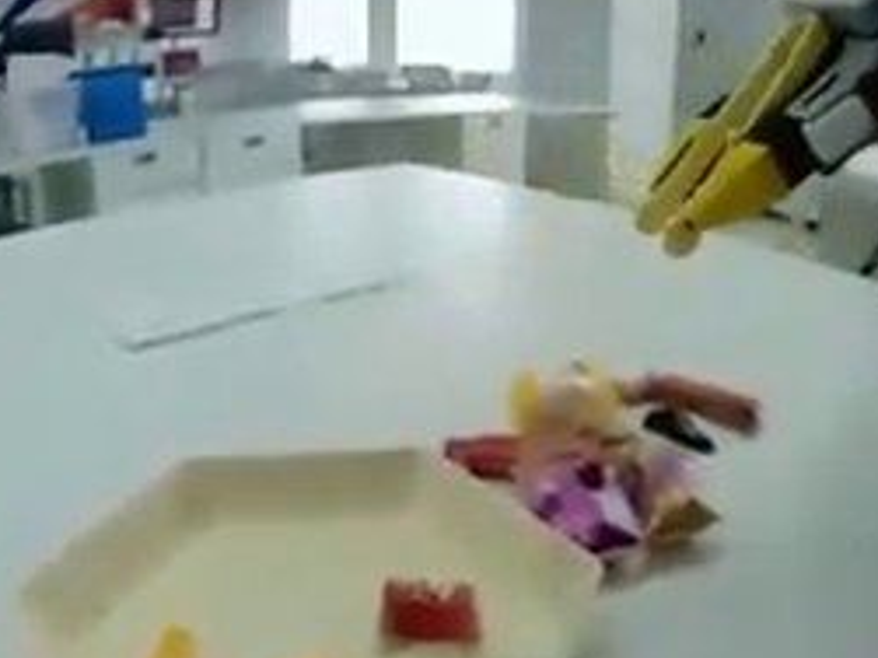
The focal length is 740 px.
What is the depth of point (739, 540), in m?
0.33
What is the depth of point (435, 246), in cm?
81.5
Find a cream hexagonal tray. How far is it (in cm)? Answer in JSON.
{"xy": [264, 554], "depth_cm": 31.7}
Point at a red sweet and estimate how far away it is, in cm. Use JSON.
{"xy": [425, 610], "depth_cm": 27.3}
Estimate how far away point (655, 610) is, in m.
0.29
